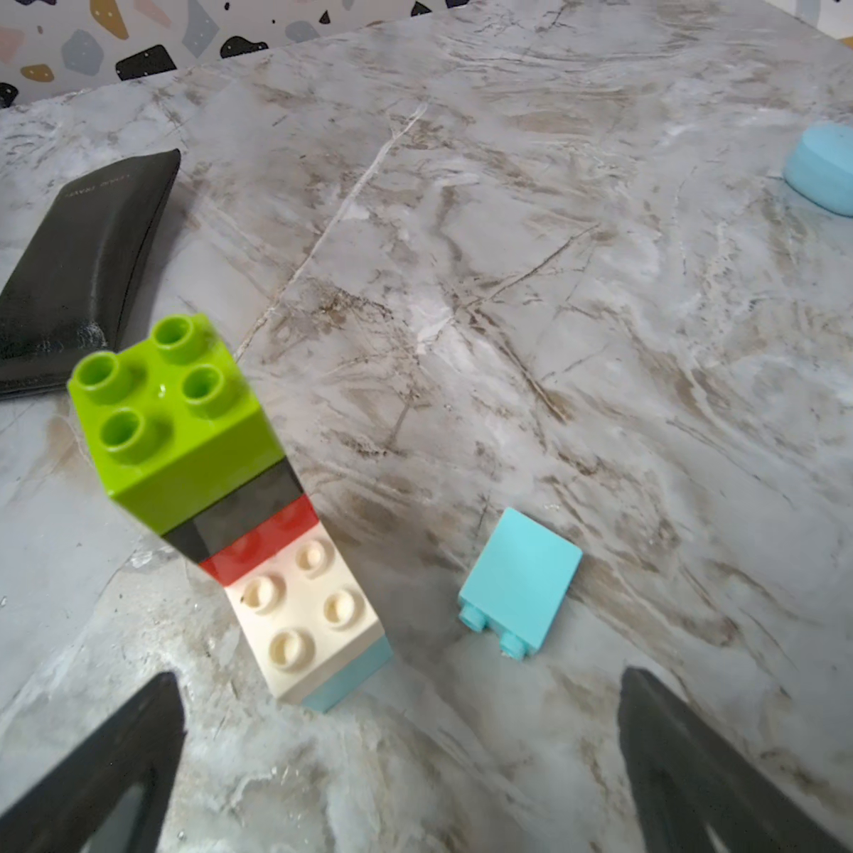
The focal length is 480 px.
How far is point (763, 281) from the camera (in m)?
0.26
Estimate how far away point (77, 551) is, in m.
0.20
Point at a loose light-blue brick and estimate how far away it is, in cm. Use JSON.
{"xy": [519, 583], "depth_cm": 17.2}
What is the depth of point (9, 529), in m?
0.21
